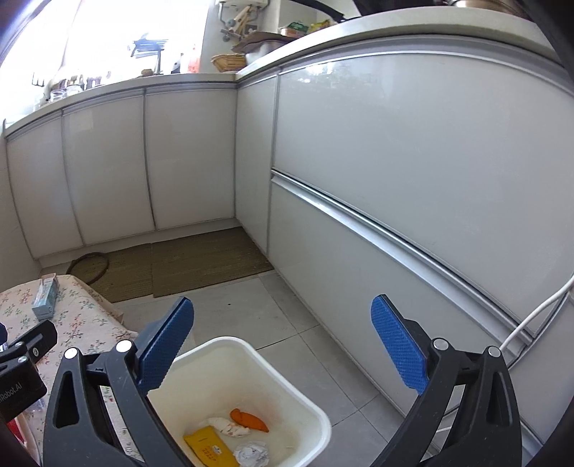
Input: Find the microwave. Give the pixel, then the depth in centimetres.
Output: not found
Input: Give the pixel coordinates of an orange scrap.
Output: (249, 419)
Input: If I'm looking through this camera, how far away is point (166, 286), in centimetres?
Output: 72.7
